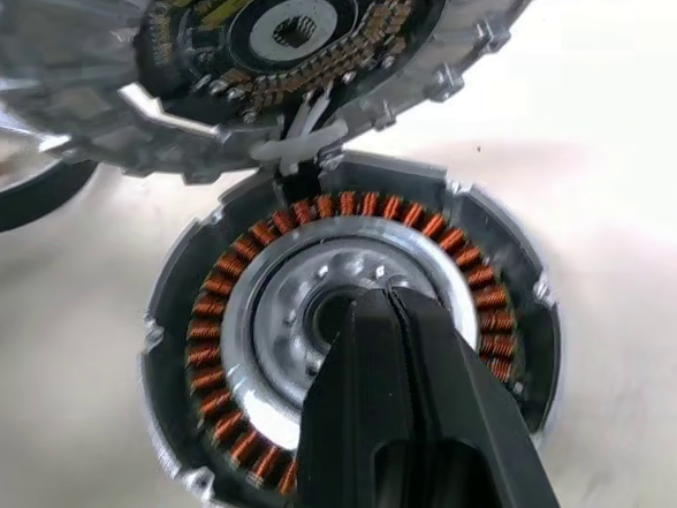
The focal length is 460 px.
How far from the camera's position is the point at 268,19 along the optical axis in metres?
0.077

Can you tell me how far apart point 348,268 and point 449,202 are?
0.034 m

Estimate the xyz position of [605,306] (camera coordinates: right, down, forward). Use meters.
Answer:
(0.076, 0.015, 0.129)

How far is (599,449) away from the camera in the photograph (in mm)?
112

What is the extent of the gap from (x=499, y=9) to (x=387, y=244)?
0.057m

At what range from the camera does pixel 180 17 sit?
6.8 cm

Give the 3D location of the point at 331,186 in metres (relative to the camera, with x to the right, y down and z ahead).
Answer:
(-0.002, -0.019, 0.130)

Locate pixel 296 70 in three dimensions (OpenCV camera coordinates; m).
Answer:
(-0.009, -0.037, 0.092)

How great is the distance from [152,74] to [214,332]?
0.200 feet

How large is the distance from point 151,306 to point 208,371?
21mm

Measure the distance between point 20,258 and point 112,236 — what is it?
3.2 centimetres

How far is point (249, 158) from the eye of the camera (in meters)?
0.110

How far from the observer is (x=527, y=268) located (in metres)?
0.109

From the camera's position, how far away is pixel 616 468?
10.9 cm

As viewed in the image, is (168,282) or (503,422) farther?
(168,282)

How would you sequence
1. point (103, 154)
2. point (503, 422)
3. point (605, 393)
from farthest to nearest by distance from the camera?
point (605, 393) → point (103, 154) → point (503, 422)

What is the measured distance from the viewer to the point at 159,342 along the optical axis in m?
0.105

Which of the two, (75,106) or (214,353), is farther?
(214,353)

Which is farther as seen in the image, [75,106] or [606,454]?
[606,454]

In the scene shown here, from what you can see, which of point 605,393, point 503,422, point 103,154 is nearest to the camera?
point 503,422

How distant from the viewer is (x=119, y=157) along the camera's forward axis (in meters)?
0.088

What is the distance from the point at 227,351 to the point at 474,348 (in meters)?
0.057

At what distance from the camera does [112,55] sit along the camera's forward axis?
63mm
